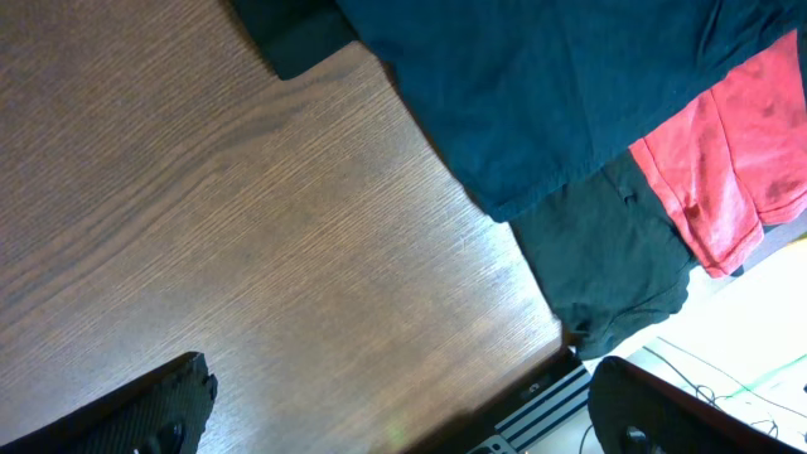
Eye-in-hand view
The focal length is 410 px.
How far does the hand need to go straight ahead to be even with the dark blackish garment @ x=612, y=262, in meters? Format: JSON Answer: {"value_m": 0.228}
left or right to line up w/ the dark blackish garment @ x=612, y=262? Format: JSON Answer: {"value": "right"}
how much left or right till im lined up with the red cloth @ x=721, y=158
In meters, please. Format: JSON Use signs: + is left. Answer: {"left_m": -0.249}
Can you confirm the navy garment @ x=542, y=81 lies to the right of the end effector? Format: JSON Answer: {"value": true}
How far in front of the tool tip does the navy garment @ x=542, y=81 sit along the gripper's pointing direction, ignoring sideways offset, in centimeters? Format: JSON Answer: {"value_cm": 20.3}
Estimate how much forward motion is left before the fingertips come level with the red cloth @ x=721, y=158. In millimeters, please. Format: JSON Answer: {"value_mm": 239}
